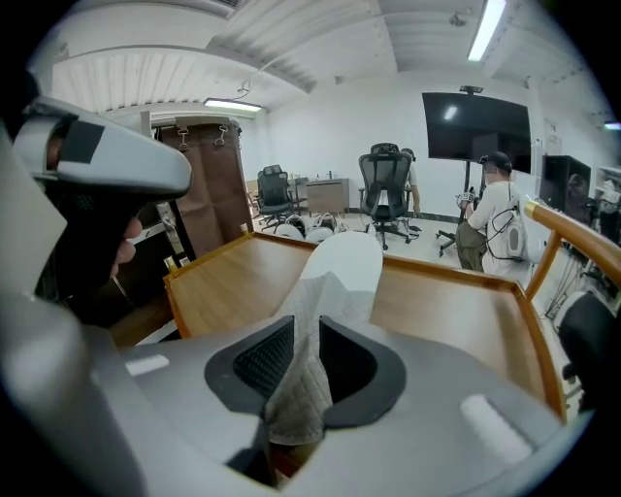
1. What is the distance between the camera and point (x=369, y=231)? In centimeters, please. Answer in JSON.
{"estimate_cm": 112.7}
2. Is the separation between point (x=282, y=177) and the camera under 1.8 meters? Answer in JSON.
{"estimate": false}
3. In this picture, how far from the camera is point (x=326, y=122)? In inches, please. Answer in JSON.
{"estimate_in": 99.0}
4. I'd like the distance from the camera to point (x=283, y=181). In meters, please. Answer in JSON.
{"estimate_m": 2.426}
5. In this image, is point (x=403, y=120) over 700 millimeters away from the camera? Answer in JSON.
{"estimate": true}
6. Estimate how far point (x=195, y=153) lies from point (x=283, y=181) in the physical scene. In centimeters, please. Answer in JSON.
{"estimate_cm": 224.5}
